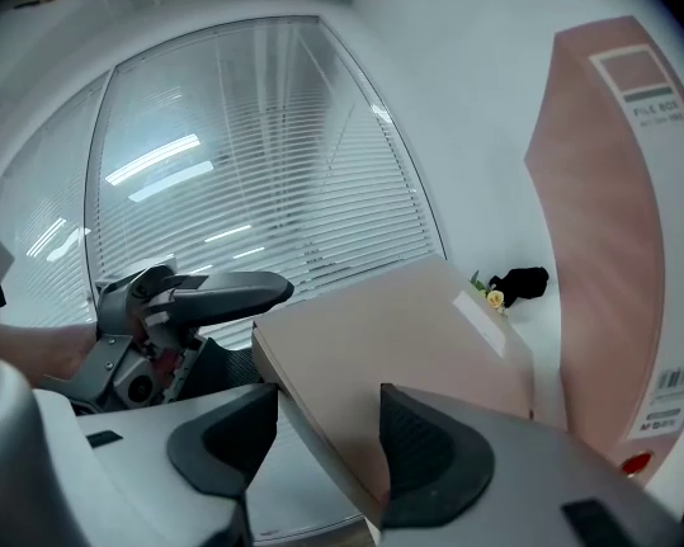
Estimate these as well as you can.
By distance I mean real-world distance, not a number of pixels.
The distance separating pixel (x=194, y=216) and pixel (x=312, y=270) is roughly 0.36 m.
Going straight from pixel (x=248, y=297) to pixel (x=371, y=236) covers 0.50 m.
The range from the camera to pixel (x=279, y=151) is 0.51 m.
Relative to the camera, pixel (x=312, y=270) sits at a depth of 0.51 m.
